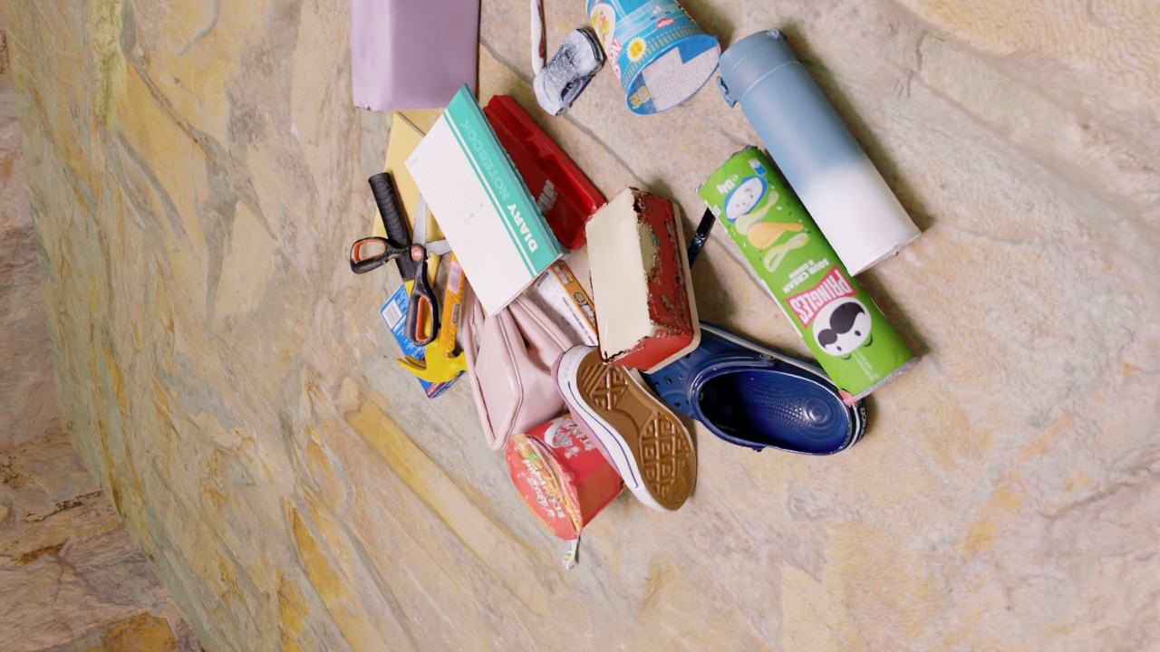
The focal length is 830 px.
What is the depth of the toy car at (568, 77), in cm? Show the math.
Opposite edges: (595, 37), (540, 106)
Actual size parallel to the image plane ~ 9.4 cm
Size in pixels = sqrt((595 - 540)**2 + (106 - 37)**2) = 88 px
Distance from the camera = focal length * actual size / size in pixels = 830 * 9.4 / 88 = 88.7 cm
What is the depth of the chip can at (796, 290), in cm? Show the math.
Opposite edges: (720, 165), (884, 384)
Actual size parallel to the image plane ~ 24.0 cm
Size in pixels = sqrt((884 - 720)**2 + (384 - 165)**2) = 274 px
Distance from the camera = focal length * actual size / size in pixels = 830 * 24.0 / 274 = 72.7 cm
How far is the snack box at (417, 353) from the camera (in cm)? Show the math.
Opposite edges: (393, 293), (436, 397)
Actual size parallel to the image plane ~ 16.4 cm
Size in pixels = sqrt((436 - 393)**2 + (397 - 293)**2) = 113 px
Distance from the camera = focal length * actual size / size in pixels = 830 * 16.4 / 113 = 120.5 cm
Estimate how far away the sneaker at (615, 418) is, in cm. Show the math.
Opposite edges: (571, 348), (687, 499)
Actual size parallel to the image plane ~ 20.5 cm
Size in pixels = sqrt((687 - 571)**2 + (499 - 348)**2) = 190 px
Distance from the camera = focal length * actual size / size in pixels = 830 * 20.5 / 190 = 89.6 cm
